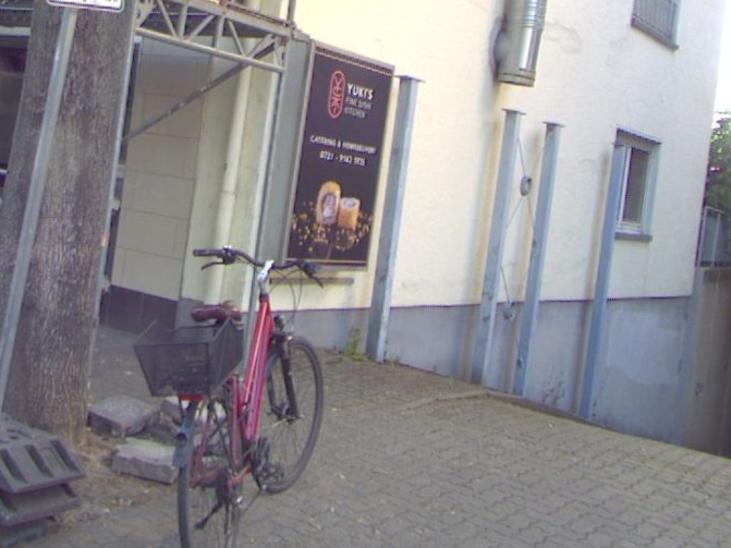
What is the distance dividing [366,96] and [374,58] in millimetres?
657

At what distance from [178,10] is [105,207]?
1963mm

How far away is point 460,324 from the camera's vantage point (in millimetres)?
11103

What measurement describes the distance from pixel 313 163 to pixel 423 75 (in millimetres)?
2173

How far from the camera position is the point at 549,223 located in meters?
12.0

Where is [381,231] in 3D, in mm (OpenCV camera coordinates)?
(125, -356, 9399)

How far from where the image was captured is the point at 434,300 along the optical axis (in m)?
10.5

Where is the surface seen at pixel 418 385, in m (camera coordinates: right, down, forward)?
(0.35, 0.75, 7.97)

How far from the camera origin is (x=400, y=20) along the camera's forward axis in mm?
9106

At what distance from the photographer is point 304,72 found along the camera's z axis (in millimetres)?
7697

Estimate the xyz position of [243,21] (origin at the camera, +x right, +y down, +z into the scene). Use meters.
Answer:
(-0.75, -1.51, 6.55)

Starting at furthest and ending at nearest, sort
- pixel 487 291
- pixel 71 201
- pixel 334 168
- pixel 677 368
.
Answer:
pixel 677 368 → pixel 487 291 → pixel 334 168 → pixel 71 201

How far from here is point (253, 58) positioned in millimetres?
6750

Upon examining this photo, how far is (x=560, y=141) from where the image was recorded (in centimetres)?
1199

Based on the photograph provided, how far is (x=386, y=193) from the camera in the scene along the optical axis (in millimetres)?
9389

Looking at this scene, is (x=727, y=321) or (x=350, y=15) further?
(x=727, y=321)

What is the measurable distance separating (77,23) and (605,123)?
10.5 m

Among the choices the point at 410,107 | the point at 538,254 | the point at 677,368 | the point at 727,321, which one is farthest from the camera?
the point at 727,321

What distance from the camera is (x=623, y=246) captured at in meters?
15.0

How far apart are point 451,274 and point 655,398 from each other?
24.8 ft

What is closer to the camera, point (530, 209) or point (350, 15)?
point (350, 15)

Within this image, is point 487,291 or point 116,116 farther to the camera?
point 487,291

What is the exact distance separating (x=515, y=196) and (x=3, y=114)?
19.5 ft
